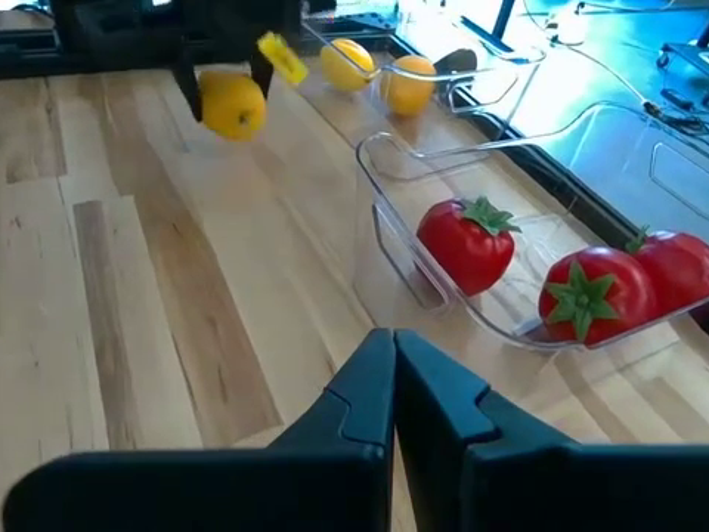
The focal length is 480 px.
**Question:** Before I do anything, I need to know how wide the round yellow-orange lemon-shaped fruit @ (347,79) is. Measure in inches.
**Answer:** ~2.3 inches.

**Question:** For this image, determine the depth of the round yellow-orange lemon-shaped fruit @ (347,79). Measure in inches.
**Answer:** ~21.2 inches.

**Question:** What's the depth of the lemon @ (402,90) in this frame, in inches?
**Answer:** ~20.0 inches.

